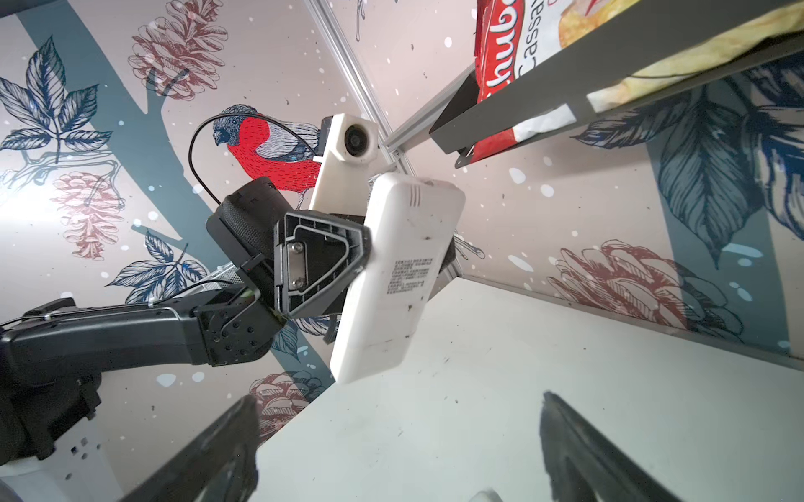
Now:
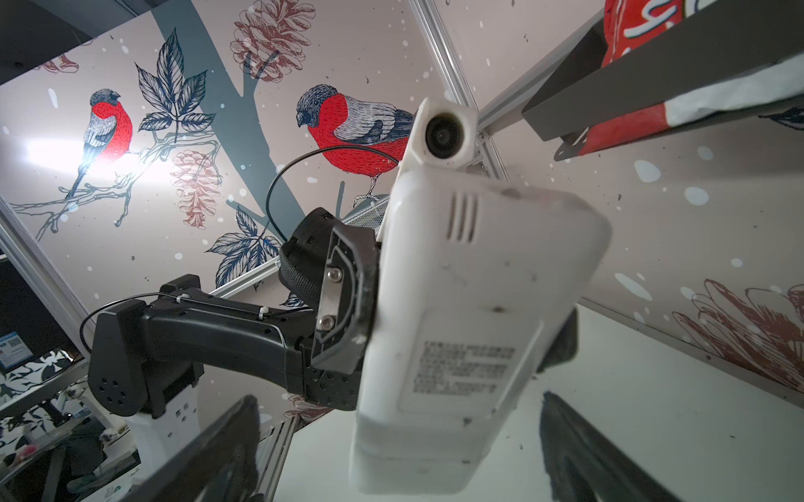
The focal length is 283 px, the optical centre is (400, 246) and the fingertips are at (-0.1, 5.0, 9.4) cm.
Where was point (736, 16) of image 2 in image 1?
[537, 82]
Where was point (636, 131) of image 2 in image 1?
[500, 145]
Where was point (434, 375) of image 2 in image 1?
[398, 280]
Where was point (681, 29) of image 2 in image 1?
[514, 85]
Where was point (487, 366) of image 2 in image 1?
[421, 270]
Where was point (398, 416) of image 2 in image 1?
[377, 312]
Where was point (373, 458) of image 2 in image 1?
[360, 348]
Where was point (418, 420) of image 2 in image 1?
[387, 312]
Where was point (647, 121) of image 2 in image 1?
[505, 138]
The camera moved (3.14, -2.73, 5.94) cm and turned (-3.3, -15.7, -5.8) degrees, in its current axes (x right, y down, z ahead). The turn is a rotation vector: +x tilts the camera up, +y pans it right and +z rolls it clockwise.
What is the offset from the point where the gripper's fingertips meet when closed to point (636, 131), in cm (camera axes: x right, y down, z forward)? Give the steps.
In image 1: (500, 145)
Lens distortion: small, but non-square pixels can throw off triangulation
Estimated depth: about 19.5 cm
Right of the camera: about 16.3 cm
Down from the camera: about -7.5 cm
Offset = (right, down, depth) - fingertips = (16.3, -7.5, 19.5) - (-0.1, 5.0, 9.4) = (16.4, -12.5, 10.1) cm
Between the fingers? no
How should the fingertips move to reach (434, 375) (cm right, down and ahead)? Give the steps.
In image 1: (398, 280)
Lens distortion: small
Without the rotation = (398, 280) rotated by (3.3, 15.7, 5.8) degrees = (474, 268)
Parallax in y = 268 - 375 = -107 px
Pixels from centre = 268 - 246 = 22 px
Depth = (focal length * move down - pixels from centre * move ahead) / parallax = (283 * (-2.73) - 22 * 5.94) / (-107) = (-772.59 - 130.68) / (-107) = -903.27 / (-107) = 8.4 cm
Right of the camera: about 1.0 cm
Down from the camera: about 3.6 cm
Offset = (right, down, depth) - fingertips = (1.0, 3.6, 8.4) - (-0.1, 5.0, 9.4) = (1.1, -1.4, -1.0) cm
Between the fingers? maybe
